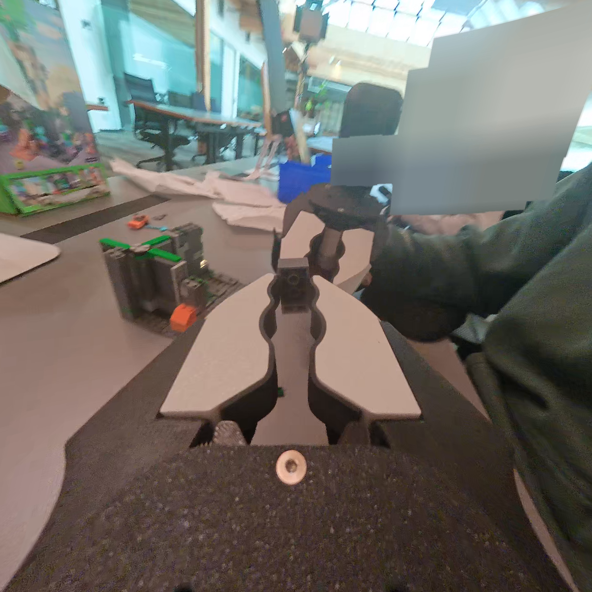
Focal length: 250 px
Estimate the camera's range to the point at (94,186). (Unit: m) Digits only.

0.489

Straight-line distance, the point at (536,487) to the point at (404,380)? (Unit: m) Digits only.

0.242

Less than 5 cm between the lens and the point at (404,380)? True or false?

false

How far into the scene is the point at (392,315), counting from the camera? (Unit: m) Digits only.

0.344

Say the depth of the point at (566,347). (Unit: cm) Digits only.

22.5

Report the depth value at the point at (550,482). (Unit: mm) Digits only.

195

